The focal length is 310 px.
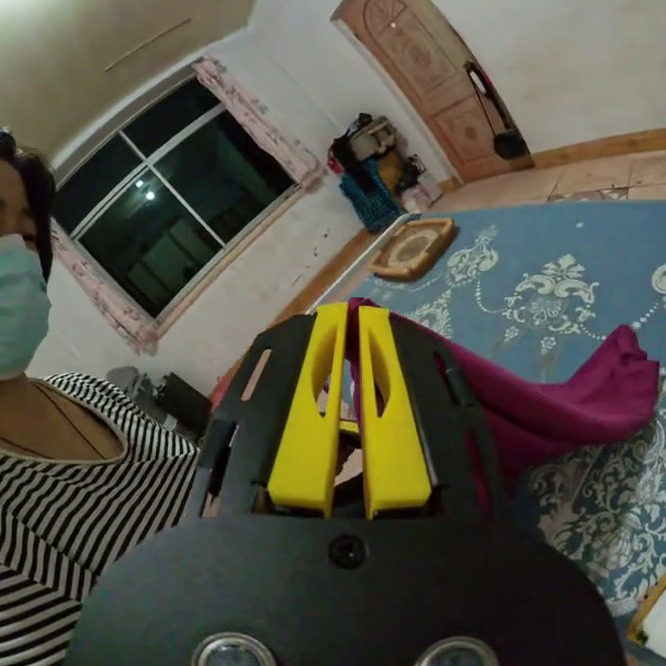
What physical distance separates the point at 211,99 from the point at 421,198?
386.8cm

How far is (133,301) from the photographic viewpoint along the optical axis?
4.22m

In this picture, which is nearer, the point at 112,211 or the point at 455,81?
the point at 455,81

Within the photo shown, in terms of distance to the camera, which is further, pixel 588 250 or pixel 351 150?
pixel 351 150

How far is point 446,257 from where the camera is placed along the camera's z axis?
167.2 centimetres

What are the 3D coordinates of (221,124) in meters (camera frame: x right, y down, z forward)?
(-1.893, -3.398, 4.214)

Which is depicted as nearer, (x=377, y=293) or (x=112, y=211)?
(x=377, y=293)

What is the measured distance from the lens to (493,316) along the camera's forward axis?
3.773 feet

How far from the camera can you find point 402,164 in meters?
4.18

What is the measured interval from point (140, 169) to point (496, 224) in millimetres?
5025

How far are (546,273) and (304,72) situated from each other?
16.925 feet

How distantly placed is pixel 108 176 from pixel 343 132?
392.0cm

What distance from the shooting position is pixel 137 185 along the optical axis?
12.978 feet

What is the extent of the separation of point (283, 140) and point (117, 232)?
2.96 m

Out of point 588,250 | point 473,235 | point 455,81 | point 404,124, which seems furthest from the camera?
point 404,124

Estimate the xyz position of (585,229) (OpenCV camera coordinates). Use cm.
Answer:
(107.9, -43.2, 100.2)

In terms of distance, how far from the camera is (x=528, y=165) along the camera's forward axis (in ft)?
9.88

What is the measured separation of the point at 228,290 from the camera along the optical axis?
446.8 centimetres

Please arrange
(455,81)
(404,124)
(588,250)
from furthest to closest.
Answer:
1. (404,124)
2. (455,81)
3. (588,250)

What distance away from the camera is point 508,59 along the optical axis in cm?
212.4

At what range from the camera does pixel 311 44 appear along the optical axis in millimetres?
3442

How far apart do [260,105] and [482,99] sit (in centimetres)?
331.9

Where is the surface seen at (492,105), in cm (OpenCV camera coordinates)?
(186.6, -267.6, 274.3)
